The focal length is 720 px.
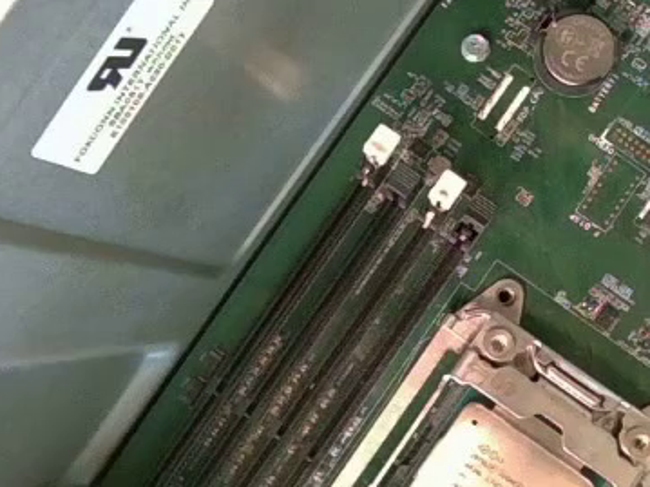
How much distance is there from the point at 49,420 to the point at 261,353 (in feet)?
0.19

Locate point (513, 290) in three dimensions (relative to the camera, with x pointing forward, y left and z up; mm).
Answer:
(192, -52, -13)

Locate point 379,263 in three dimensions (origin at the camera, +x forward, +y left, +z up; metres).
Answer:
(0.195, -0.015, -0.005)

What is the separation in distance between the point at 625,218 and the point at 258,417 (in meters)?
0.11

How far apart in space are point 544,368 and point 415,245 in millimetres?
48

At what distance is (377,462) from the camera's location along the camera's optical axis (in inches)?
7.54

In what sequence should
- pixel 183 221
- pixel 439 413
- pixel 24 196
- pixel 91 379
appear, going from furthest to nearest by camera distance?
pixel 439 413 > pixel 91 379 > pixel 183 221 > pixel 24 196

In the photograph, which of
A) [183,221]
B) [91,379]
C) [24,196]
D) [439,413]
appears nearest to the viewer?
[24,196]

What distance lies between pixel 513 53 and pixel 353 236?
6.8cm

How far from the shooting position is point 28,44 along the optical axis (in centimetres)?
7.8

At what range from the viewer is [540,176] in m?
0.20

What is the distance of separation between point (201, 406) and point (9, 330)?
89 mm

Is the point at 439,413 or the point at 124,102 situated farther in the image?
the point at 439,413

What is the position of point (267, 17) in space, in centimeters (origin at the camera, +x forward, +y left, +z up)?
(12.4, 0.9, 3.7)

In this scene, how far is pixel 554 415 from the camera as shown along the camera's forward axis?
0.594 feet

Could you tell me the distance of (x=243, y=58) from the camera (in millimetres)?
126

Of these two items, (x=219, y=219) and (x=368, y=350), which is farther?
(x=368, y=350)

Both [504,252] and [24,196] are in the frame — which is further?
[504,252]

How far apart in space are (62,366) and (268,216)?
70mm

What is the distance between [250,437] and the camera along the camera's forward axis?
0.644 ft

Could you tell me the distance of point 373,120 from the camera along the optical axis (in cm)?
20.3

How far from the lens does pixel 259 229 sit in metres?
0.20

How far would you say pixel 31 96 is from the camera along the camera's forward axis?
0.275 ft
